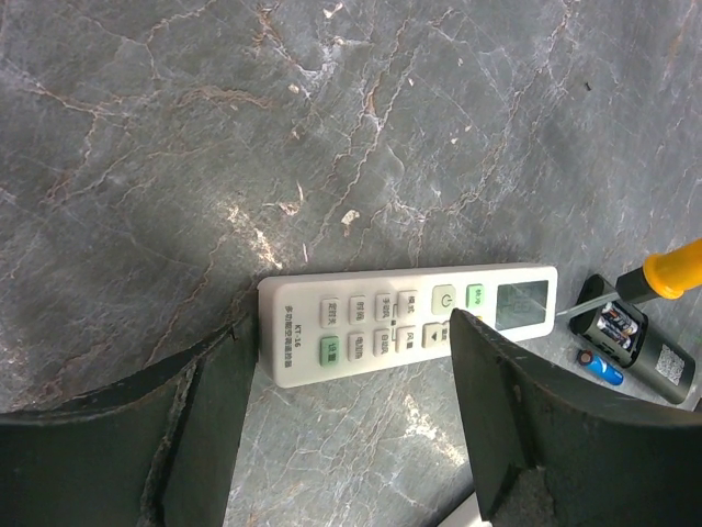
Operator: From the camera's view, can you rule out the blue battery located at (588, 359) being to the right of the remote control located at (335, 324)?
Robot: No
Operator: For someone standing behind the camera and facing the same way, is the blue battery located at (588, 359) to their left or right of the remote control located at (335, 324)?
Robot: Right
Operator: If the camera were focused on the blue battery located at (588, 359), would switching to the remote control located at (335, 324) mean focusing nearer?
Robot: Yes
